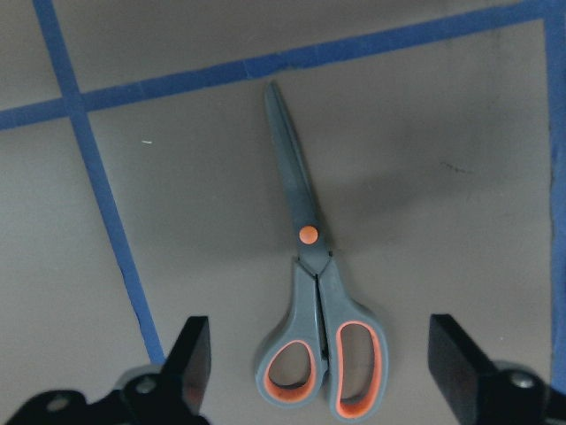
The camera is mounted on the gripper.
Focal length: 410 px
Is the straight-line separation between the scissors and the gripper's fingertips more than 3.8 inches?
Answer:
no
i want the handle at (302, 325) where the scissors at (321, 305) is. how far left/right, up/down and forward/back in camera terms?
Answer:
right by 0.4 inches, up by 0.4 inches, forward by 0.1 inches
